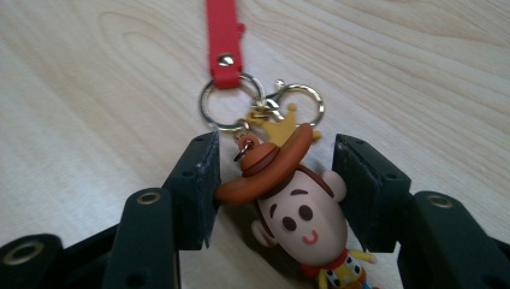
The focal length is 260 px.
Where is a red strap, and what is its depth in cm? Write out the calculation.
Location: (225, 29)
Edges: (209, 43), (238, 43)
Size in the image = 238 - 209 = 29 px
Physical size ≈ 1.4 cm
Depth = focal length · physical size / size in the image = 260 · 1.4 / 29 = 12.6 cm
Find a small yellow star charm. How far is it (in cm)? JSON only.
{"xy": [278, 130], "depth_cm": 11.3}
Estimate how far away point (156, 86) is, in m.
0.127
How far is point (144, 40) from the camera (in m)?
0.137
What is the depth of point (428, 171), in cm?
11.3
